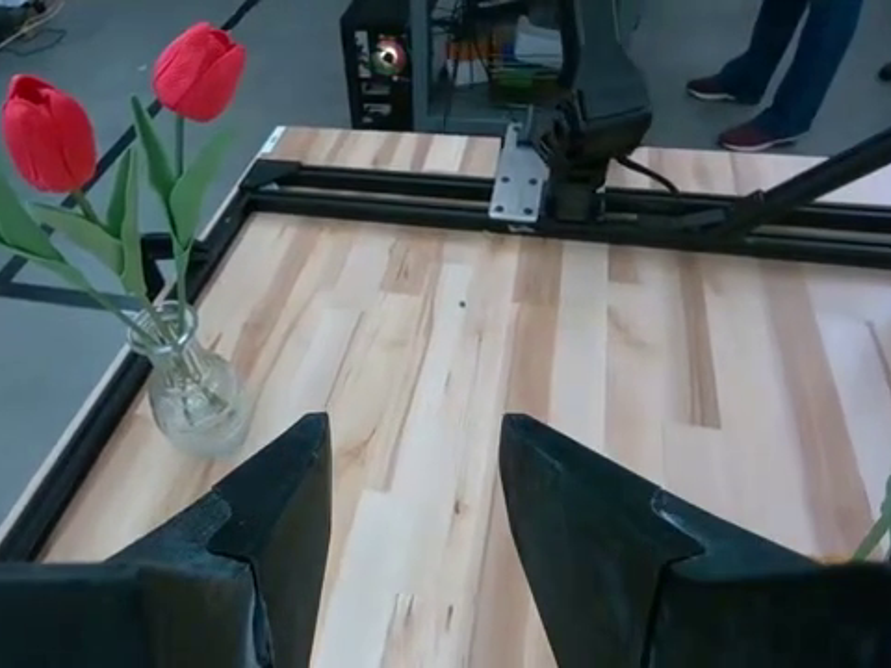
Drag the long leaf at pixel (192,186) horizontally toward the nearest side edge of the frame. Which of its sides is at the front, left or right? Format: JSON
=> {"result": "left"}
When the long leaf is dragged toward the photo's centre, which side of it leads, left or right? Format: JSON
=> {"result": "right"}
